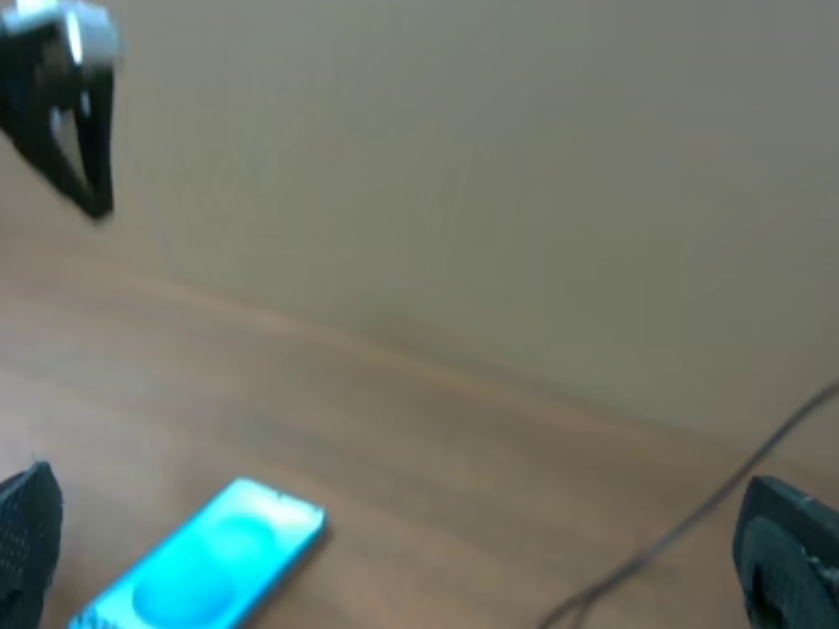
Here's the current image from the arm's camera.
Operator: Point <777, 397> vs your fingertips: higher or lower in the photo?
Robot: higher
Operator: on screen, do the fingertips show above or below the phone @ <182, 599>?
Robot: above
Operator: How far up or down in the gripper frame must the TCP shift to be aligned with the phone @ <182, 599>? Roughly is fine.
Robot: down by 9 inches
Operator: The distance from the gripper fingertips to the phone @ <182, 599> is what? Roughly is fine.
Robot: 12 inches
